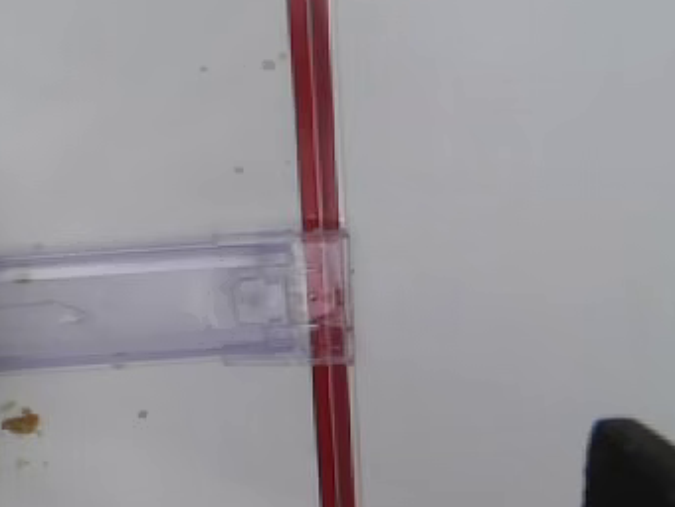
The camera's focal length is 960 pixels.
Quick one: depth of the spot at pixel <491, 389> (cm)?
28.0 cm.
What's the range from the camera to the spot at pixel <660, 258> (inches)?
10.6 in.
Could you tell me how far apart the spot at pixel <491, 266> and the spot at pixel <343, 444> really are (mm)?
67 mm.
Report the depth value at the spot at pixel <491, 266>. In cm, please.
26.8 cm.
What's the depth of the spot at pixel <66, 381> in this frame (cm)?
27.1 cm.
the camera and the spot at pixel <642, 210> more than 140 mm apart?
Yes.
